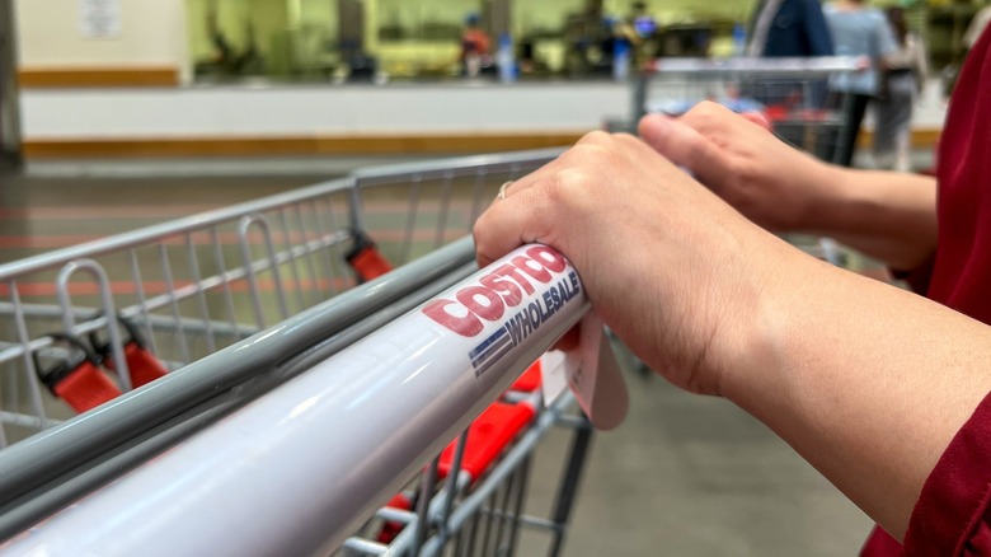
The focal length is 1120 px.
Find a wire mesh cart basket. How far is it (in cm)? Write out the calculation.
Location: (756, 93)
Opposite edges: (634, 80), (842, 106)
Size in the image = √((842 − 634)² + (106 − 80)²) = 210 px
True size ≈ 65.0 cm
Depth = focal length × true size ÷ size in the image = 1120 × 65.0 ÷ 210 = 346.7 cm
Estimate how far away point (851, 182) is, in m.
1.746
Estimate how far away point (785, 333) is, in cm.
123.9
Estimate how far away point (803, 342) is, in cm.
122.9
